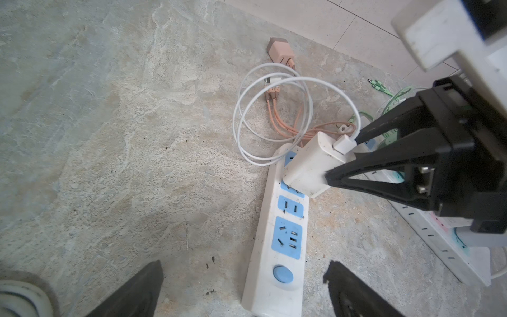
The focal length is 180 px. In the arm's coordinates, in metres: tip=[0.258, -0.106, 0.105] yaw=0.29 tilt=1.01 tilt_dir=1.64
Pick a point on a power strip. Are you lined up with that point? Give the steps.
Power strip: at (285, 247)
Spot straight below the gripper: (209, 272)
Gap right in the picture ~ 0.072 m
Gap up in the picture ~ 0.020 m
Picture right, in the arm's axes = (cos(yaw), sin(yaw)) = (cos(0.29), sin(0.29)) = (0.958, 0.286)
Picture up, in the arm's axes = (-sin(yaw), cos(yaw)) = (-0.286, 0.958)
Move = gap right * picture right + gap up * picture up = 0.072 * (0.958, 0.286) + 0.020 * (-0.286, 0.958) = (0.063, 0.040) m
Target = tip + move = (0.258, -0.106) + (0.063, 0.040) = (0.321, -0.066) m
Distance to move = sqrt(0.063**2 + 0.040**2) = 0.075 m
Lined up (within 0.02 m)? 0.075 >= 0.02, so no
